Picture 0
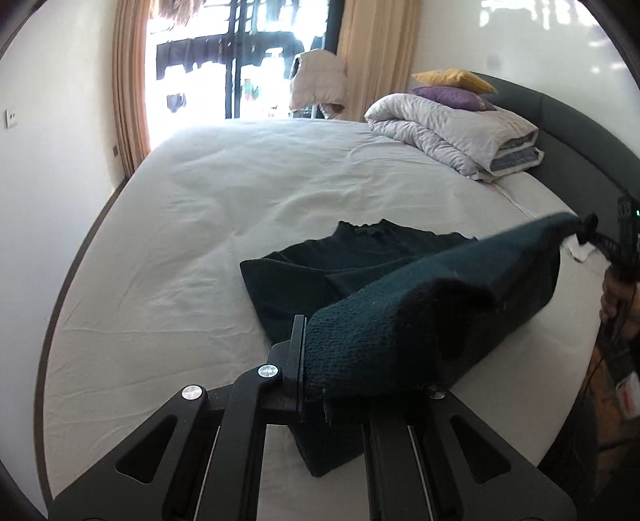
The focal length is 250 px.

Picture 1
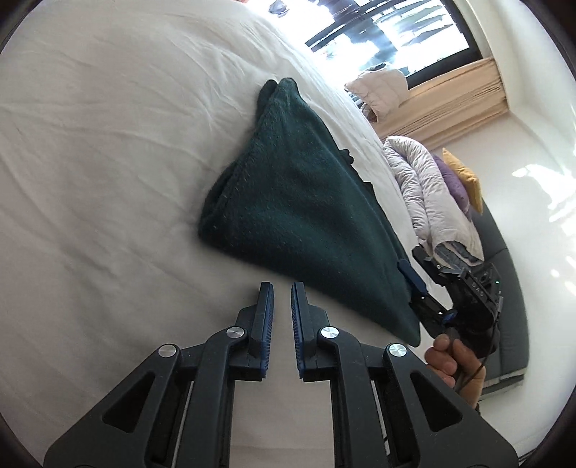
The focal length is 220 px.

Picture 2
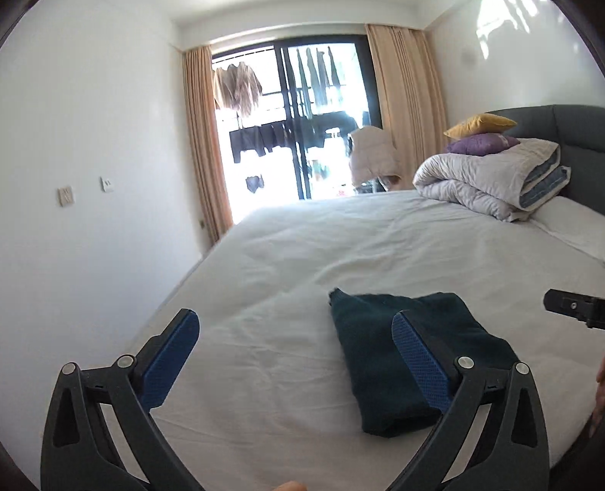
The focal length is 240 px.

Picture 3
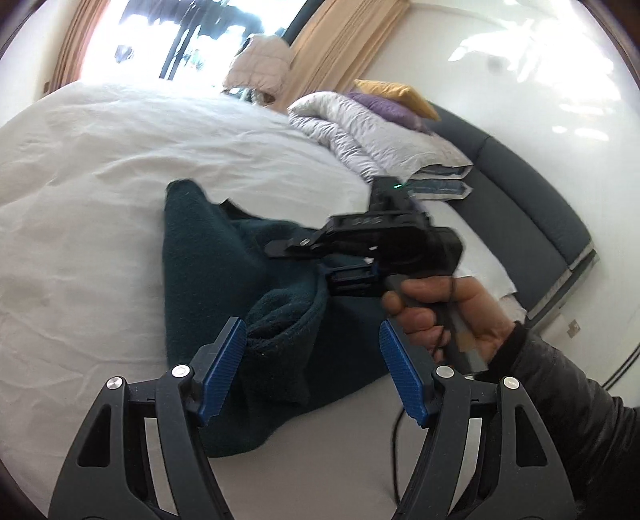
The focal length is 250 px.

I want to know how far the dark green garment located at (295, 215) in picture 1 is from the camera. The dark green garment located at (295, 215) in picture 1 sits about 0.165 metres away.
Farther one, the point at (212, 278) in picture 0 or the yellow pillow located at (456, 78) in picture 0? The yellow pillow located at (456, 78) in picture 0 is further away.
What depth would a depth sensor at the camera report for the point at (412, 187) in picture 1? Around 1.134 metres.
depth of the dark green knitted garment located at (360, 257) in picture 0 Its depth is about 0.426 metres.
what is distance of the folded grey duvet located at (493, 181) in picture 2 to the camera 0.790 metres, roughly.
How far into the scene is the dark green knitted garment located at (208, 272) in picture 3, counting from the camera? Around 0.215 metres.
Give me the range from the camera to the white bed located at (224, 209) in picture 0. The depth is 0.496 metres.
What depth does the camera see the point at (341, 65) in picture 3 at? About 1.829 metres from the camera.
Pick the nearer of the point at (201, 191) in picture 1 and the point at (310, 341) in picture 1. Pretty sure it's the point at (310, 341) in picture 1.
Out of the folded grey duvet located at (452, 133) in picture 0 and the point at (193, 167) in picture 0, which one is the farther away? Probably the folded grey duvet located at (452, 133) in picture 0.
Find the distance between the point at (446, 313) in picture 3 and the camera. I'd estimate 0.194 metres.
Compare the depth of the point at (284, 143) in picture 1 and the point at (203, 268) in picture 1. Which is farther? The point at (284, 143) in picture 1 is the more distant one.
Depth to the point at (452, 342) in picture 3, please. 0.176 metres, roughly.
